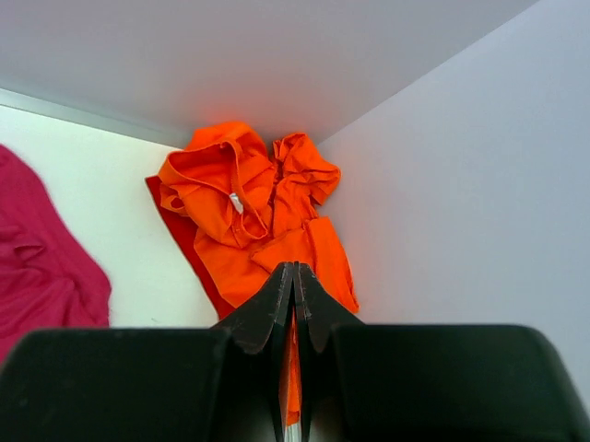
please estimate depth for the surface at (347, 263)
I need it in centimetres.
53.4
please estimate depth for the surface at (390, 317)
I need it in centimetres.
47.3
please estimate depth for the surface at (113, 267)
I need it in centimetres.
42.5
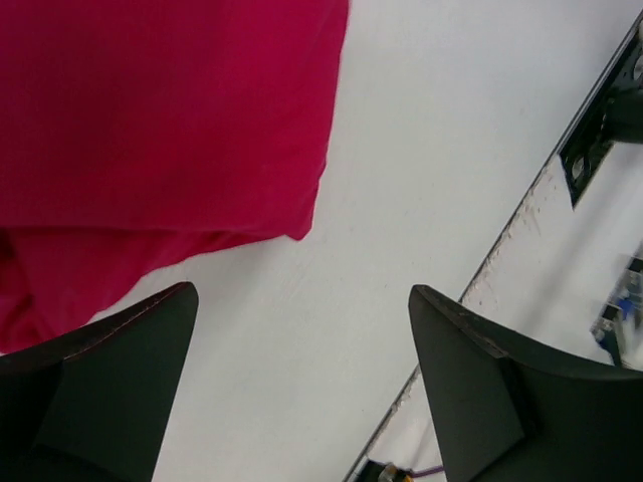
please estimate depth for the surface at (286, 41)
I need it in centimetres.
18.5
please estimate depth for the surface at (256, 105)
I need it in centimetres.
18.9
please estimate depth for the surface at (364, 82)
I need it in centimetres.
26.3
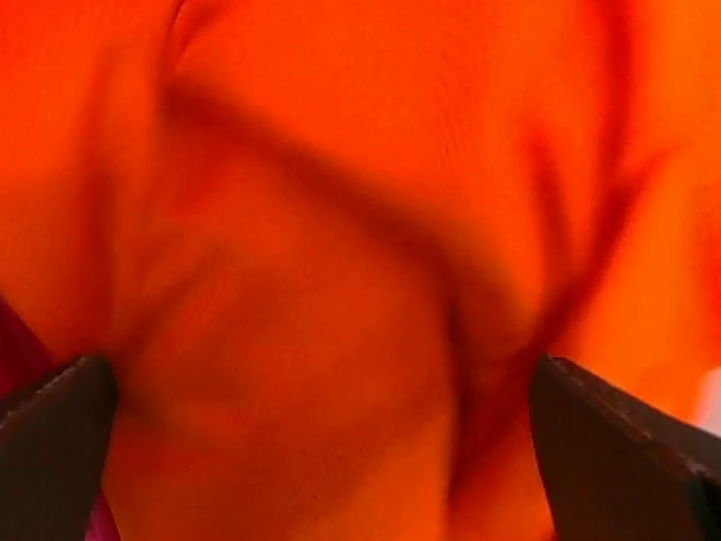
please estimate depth for the surface at (0, 470)
I need it in centimetres.
9.4
please estimate depth for the surface at (431, 123)
I need it in centimetres.
13.4
please estimate depth for the surface at (720, 251)
I need it in centimetres.
17.1
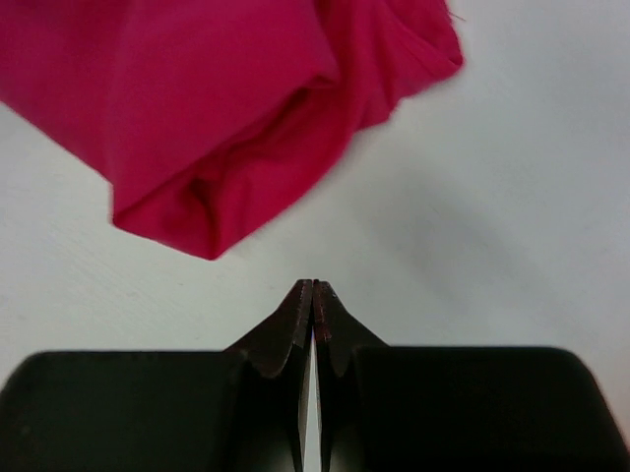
please estimate depth for the surface at (152, 306)
I need it in centimetres.
27.4
please estimate depth for the surface at (595, 249)
I need it in centimetres.
25.8
please estimate depth for the surface at (595, 76)
I need it in centimetres.
22.5
